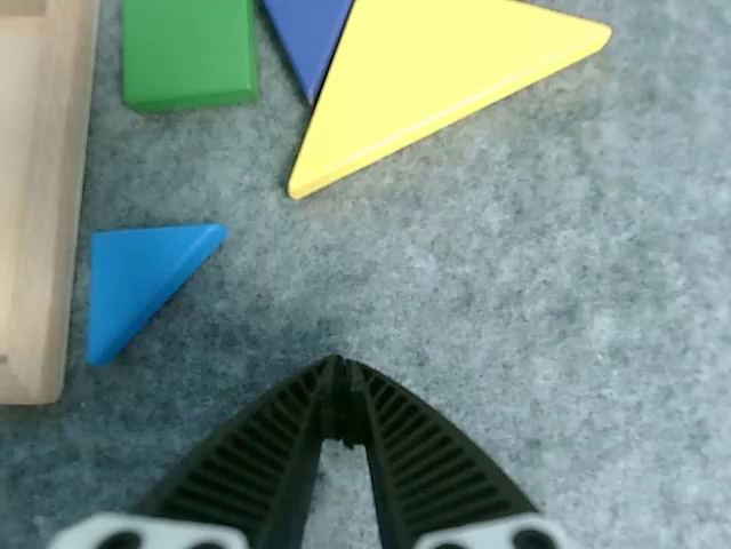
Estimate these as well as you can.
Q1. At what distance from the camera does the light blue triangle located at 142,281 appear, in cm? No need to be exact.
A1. 13 centimetres.

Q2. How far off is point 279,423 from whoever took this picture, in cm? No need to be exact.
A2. 10 centimetres.

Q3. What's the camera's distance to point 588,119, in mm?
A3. 145 millimetres.

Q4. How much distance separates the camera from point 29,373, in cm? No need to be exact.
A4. 13 centimetres.

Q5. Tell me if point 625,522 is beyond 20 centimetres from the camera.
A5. No.

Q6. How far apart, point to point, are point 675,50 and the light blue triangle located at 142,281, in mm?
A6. 161 millimetres.

